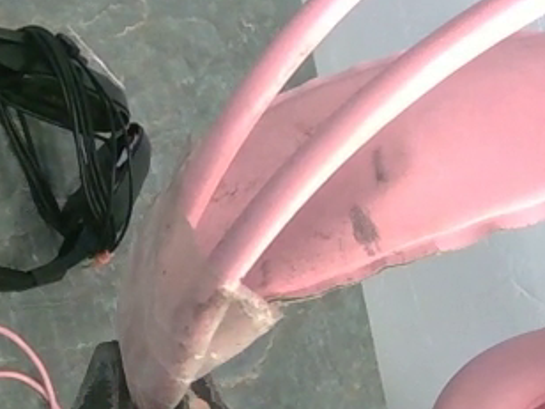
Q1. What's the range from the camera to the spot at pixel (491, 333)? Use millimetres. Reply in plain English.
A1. It's roughly 847 millimetres from the lens.

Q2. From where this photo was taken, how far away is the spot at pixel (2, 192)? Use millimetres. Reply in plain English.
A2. The depth is 496 millimetres.

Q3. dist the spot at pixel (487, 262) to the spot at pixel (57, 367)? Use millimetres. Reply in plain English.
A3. About 518 millimetres, straight-line.

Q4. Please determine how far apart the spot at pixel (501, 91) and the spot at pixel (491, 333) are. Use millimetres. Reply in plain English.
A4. It's about 770 millimetres.

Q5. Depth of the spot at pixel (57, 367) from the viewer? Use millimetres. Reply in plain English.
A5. That's 495 millimetres.

